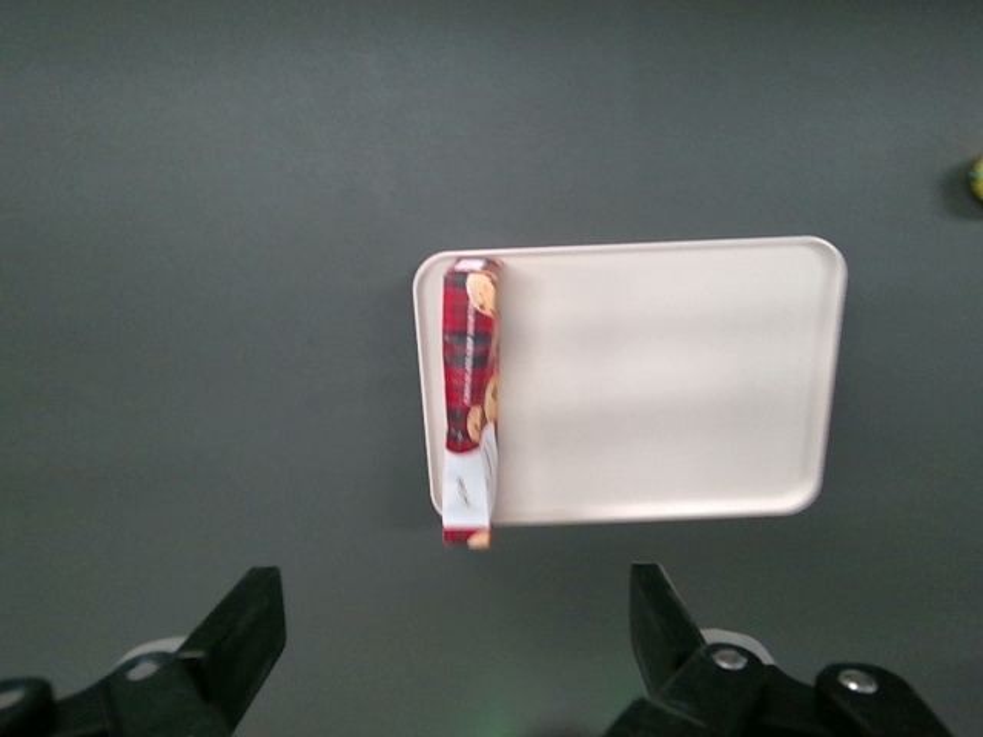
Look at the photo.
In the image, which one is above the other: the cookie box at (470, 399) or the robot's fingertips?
The cookie box at (470, 399)

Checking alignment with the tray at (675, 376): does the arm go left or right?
Right

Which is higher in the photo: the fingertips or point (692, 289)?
Point (692, 289)

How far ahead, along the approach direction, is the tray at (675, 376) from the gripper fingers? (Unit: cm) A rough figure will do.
37 cm

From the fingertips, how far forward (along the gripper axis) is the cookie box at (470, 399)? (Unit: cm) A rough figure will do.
28 cm

